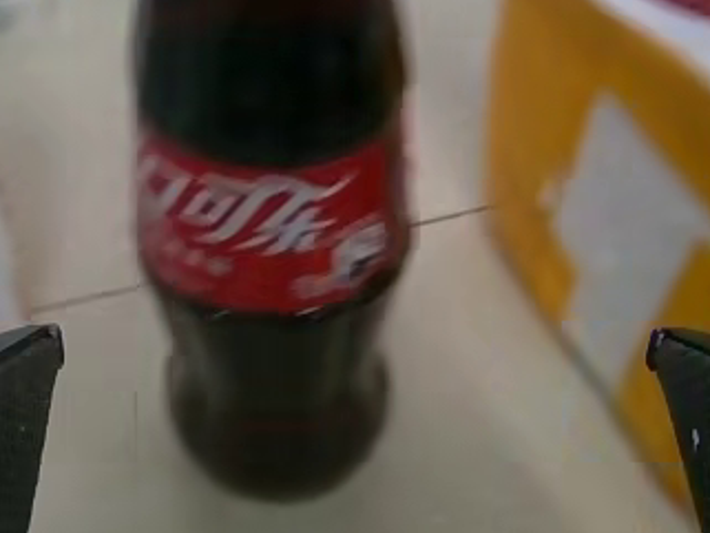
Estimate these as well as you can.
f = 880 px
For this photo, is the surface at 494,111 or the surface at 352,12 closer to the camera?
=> The surface at 352,12.
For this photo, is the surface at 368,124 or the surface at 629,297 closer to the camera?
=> The surface at 368,124.
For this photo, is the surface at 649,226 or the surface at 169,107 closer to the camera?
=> The surface at 169,107.
